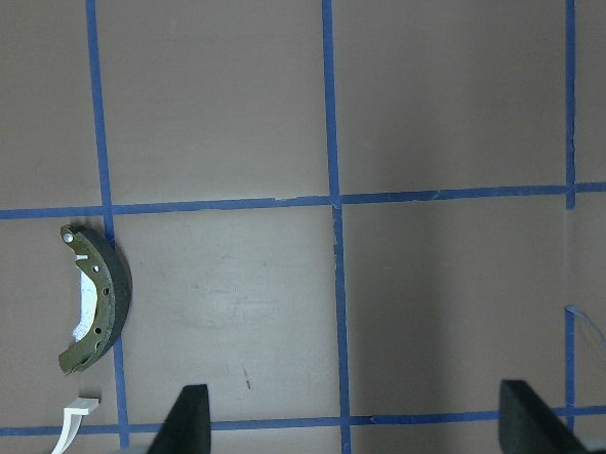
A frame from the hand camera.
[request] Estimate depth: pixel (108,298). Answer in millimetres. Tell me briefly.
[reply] Somewhere near 493 millimeters.
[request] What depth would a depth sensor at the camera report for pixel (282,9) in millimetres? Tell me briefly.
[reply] The camera is 479 millimeters from pixel (282,9).
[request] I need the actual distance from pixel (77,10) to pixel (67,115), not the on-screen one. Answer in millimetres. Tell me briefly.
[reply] About 106 millimeters.
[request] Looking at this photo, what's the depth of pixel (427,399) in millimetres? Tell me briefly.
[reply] Maybe 511 millimeters.
